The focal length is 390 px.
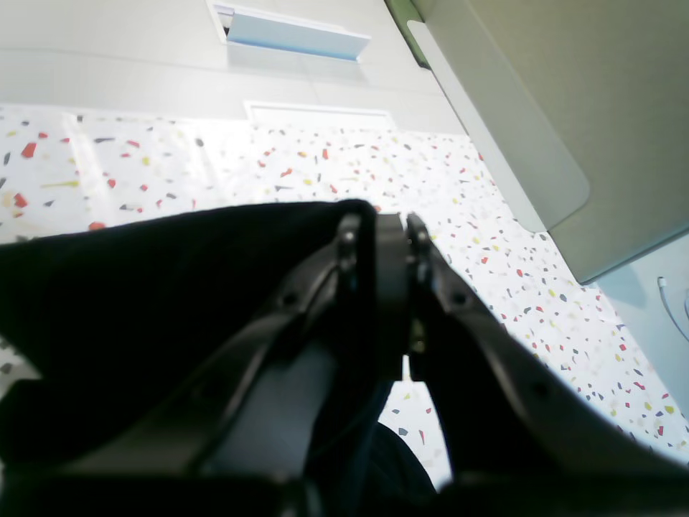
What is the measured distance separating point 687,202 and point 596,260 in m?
0.151

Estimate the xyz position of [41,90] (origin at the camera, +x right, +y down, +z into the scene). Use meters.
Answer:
(-0.316, -0.176, 0.437)

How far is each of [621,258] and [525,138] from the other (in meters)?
0.273

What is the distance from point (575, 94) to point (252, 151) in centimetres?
54.2

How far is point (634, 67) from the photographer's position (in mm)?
561

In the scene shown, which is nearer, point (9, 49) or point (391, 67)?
point (9, 49)

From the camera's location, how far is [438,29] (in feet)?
2.739

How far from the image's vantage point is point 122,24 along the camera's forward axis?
0.528 metres

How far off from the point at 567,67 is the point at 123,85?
26.25 inches

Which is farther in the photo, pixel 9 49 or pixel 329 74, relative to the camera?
pixel 329 74

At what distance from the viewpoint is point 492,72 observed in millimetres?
741

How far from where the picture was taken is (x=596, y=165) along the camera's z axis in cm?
61.4

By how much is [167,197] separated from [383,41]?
54.0 centimetres

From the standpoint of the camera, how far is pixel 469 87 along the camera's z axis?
78.5cm

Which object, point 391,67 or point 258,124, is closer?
point 258,124

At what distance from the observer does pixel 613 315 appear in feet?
1.941

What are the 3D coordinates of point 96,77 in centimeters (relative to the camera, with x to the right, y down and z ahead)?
(-28.0, -20.5, 46.9)

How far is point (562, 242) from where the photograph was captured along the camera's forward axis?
663mm

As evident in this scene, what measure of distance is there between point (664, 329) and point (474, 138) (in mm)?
490

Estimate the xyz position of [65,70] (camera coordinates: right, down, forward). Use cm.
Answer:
(-30.9, -20.9, 46.1)

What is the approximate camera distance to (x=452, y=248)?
0.535 metres
